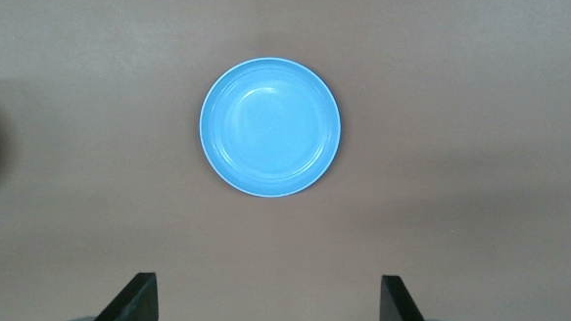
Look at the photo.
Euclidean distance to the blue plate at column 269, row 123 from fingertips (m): 0.400
